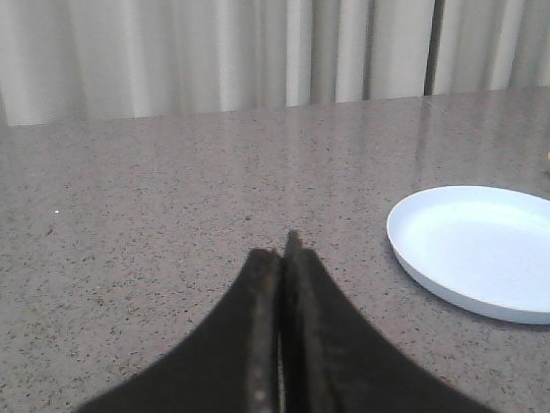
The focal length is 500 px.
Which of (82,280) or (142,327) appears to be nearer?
(142,327)

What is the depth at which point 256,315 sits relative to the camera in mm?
87

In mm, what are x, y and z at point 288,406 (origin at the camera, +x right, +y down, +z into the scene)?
(3, 37, 97)

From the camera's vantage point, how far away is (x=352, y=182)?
0.55m

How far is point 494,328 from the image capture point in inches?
13.84

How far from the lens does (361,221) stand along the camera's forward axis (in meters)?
0.48

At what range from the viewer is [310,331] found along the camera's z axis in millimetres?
84

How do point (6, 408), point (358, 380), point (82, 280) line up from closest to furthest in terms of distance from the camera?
1. point (358, 380)
2. point (6, 408)
3. point (82, 280)

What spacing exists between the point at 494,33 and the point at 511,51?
4.7 centimetres

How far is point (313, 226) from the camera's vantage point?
0.47 metres

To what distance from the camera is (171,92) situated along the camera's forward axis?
0.76 m

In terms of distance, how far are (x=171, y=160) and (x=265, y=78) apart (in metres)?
0.26

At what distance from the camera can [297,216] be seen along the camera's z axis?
0.49m

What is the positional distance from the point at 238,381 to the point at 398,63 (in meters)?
0.83

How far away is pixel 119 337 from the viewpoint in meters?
0.35

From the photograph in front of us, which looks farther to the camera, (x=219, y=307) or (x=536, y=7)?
(x=536, y=7)

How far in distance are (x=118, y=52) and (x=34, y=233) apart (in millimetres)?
348

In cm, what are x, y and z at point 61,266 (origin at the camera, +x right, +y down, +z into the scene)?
(-17.6, 4.8, 42.2)

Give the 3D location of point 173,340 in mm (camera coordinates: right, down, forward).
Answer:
(-68, 89, 345)

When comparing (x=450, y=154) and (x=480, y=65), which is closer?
(x=450, y=154)

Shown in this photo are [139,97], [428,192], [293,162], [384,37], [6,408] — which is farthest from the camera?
[384,37]

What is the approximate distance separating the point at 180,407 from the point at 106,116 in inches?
29.85

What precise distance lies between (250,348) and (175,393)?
1.5 centimetres
